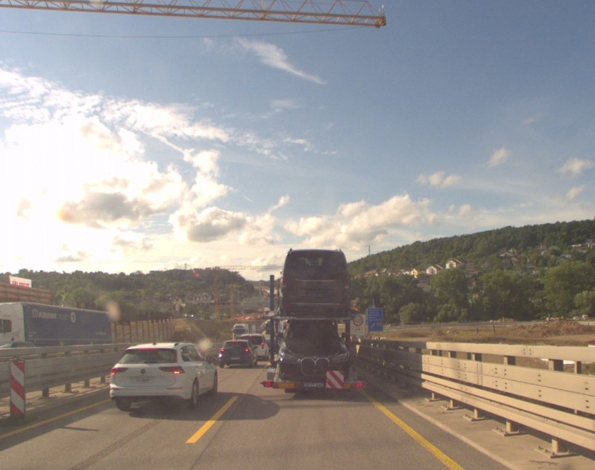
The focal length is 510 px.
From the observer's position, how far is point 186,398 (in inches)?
401

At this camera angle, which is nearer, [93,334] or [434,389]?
[434,389]

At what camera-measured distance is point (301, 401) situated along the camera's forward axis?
11.6 m

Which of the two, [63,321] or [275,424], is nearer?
[275,424]

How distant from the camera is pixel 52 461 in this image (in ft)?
19.8

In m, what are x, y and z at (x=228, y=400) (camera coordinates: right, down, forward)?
(-1.68, 3.93, 11.95)

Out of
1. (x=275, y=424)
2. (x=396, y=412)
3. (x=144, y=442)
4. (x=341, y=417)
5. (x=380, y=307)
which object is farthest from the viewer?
(x=380, y=307)

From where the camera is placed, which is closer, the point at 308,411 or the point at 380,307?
the point at 308,411

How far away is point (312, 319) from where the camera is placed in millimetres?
12953

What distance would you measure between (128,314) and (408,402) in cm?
6520

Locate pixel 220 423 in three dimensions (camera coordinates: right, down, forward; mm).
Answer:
(-1384, 3285, 8669)

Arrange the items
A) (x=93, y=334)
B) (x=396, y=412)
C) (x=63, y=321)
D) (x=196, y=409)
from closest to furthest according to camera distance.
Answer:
(x=396, y=412) → (x=196, y=409) → (x=63, y=321) → (x=93, y=334)

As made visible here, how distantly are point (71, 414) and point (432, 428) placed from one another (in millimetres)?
7282

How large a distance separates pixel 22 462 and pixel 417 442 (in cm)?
530

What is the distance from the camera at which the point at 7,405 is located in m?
10.9

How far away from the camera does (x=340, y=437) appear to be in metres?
7.39

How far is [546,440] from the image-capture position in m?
6.42

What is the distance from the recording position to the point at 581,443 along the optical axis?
5.06 metres

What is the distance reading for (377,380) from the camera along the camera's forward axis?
16.2 metres

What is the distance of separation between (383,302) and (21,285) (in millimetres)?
41741

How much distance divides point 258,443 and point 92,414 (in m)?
4.77

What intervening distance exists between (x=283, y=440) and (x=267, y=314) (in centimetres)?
604

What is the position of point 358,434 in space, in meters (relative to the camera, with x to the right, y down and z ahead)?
(0.94, 3.02, 7.52)
